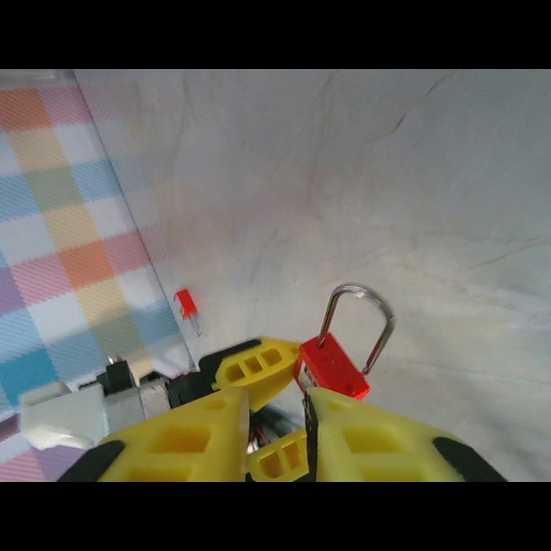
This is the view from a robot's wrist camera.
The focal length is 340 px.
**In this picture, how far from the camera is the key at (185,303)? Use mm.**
584

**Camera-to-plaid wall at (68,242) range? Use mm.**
721

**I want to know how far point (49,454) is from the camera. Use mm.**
654

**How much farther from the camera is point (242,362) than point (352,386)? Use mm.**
28

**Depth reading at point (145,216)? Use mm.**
645

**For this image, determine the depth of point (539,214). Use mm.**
138

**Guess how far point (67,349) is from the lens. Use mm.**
699

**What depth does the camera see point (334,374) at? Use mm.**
174

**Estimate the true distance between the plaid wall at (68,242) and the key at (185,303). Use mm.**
341

